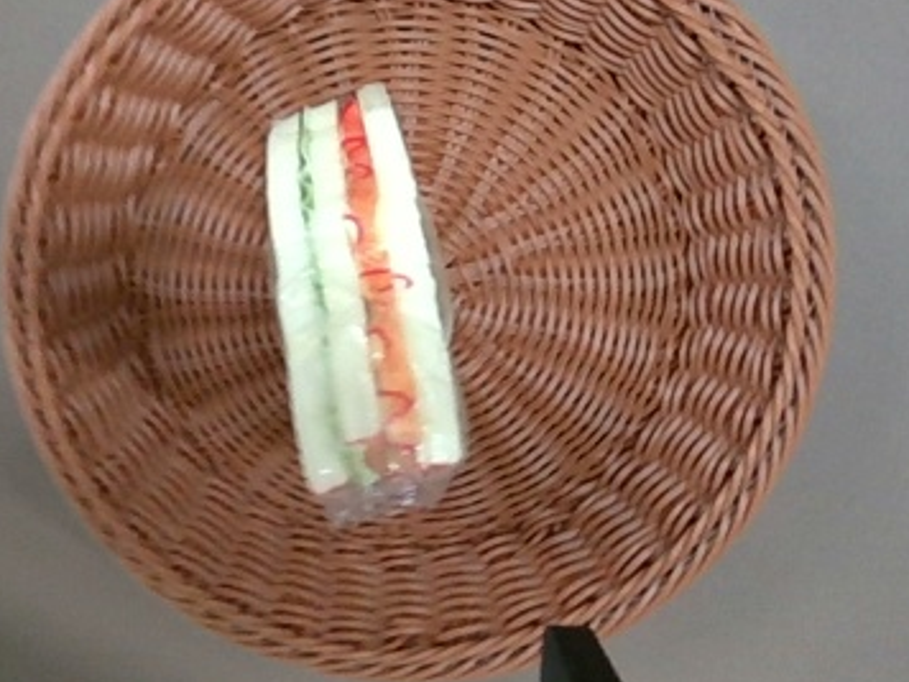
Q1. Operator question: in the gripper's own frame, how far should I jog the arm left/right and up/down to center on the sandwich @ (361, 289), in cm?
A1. It's 2.2 centimetres right and 3.8 centimetres up in the gripper's frame.

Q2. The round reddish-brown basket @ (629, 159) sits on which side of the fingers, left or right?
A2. Looks like right.

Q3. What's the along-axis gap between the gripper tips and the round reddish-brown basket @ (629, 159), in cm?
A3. About 22.6 centimetres.

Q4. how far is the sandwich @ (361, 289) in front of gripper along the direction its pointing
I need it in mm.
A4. I'd say 151 millimetres.

